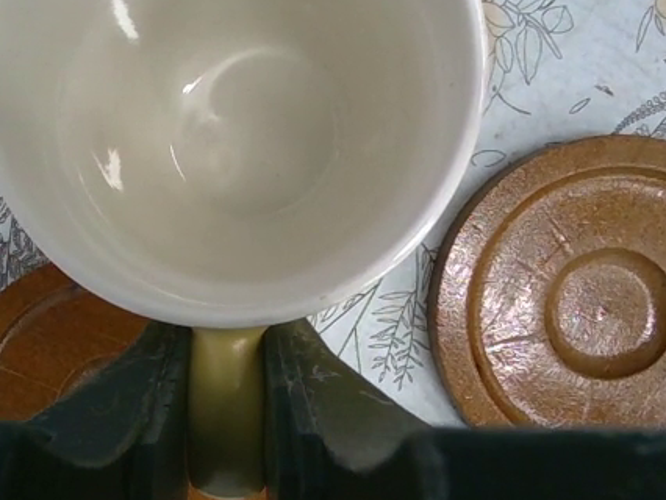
If the robot picked up the glossy yellow cup located at 230,80, would it need to carry it left or right to reach the round wooden coaster located at 35,369?
=> left
Assuming the round wooden coaster located at 35,369 stays put, should the glossy yellow cup located at 230,80 be carried down or up in the picture to reach it?
=> down
In this wrist-camera image, is the glossy yellow cup located at 230,80 farther from the camera than the round wooden coaster located at 35,369 or closer to it?
=> closer
